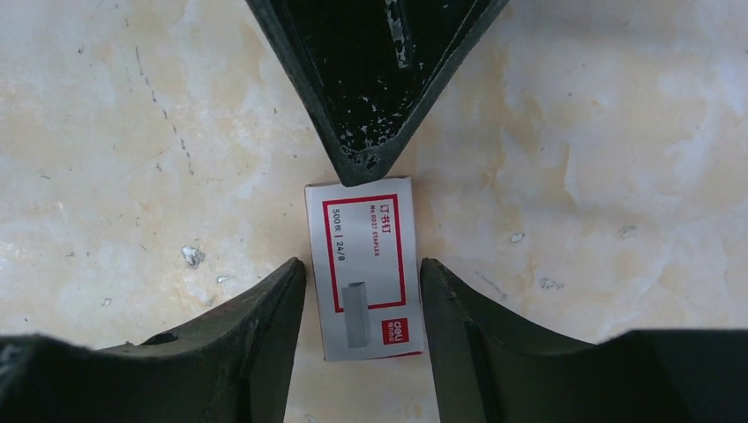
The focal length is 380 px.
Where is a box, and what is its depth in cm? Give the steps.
Position in the image: (362, 225)
Opposite edges: (314, 274), (416, 265)
Size in the image = sqrt((416 - 314)^2 + (274 - 265)^2) = 102 px
Actual size ≈ 3.8 cm
Distance from the camera = focal length * actual size / size in the image = 380 * 3.8 / 102 = 14.2 cm
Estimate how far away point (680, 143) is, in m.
0.152
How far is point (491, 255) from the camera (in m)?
0.155
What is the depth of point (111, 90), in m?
0.139
